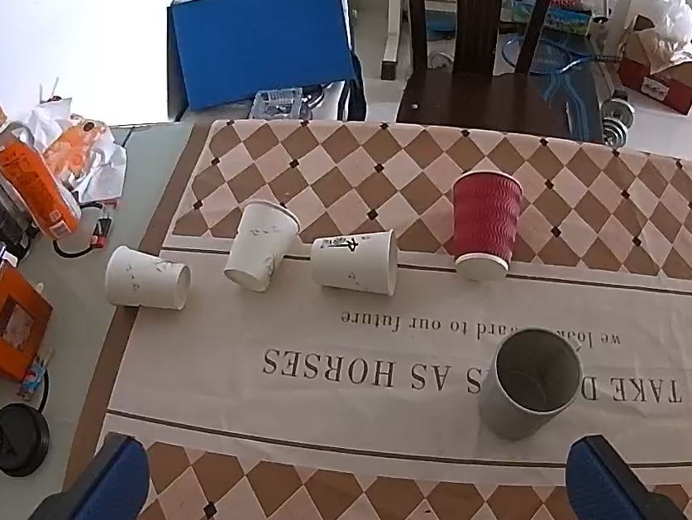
Question: To keep a tool well away from the orange bottle at 12,152, on which side of the red paper cup should it wait, right or left in the image?
Answer: right

Question: If you were aiming the camera, would you swing it right or left to put the orange bottle at 12,152 dead centre?
Answer: left

